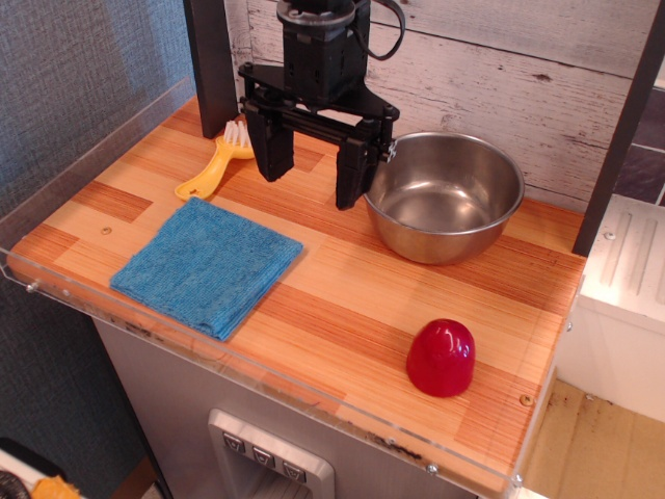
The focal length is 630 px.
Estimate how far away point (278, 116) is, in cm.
37.1
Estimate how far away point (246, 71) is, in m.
0.366
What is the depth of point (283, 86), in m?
0.352
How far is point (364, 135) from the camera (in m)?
0.342
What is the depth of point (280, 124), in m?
0.374
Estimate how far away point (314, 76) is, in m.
0.333
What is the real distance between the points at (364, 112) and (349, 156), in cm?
2.6
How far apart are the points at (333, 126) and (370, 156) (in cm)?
2.8
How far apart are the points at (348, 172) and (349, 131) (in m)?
0.023
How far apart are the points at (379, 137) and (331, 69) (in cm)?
4.4
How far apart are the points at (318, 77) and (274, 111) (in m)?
0.048
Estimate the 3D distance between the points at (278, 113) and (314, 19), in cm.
7.2
